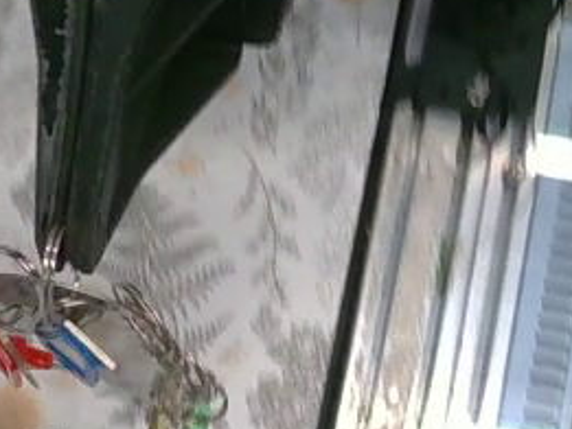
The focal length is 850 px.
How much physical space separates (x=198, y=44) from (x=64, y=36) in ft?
0.17

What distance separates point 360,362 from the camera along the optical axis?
513mm

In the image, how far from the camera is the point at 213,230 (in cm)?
53.2

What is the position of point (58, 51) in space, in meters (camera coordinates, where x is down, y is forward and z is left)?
(-0.033, 0.175, 0.047)

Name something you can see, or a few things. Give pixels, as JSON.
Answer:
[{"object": "keyring", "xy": [7, 270]}, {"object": "blue tag", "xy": [73, 351]}]

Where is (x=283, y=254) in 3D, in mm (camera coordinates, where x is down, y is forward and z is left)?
(25, 530, 3)

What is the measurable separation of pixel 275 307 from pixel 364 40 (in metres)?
0.18

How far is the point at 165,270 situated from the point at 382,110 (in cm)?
17.0

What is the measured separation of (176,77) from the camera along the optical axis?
0.706 feet

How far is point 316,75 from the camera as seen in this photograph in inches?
22.42

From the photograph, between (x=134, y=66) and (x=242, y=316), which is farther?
(x=242, y=316)

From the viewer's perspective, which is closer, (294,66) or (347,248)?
(347,248)

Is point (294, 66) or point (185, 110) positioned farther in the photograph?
point (294, 66)

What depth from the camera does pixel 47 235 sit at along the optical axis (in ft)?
0.58

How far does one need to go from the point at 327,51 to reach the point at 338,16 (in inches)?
1.00

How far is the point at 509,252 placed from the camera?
53.9cm

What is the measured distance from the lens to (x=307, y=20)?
58.1 cm

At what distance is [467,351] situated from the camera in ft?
1.70
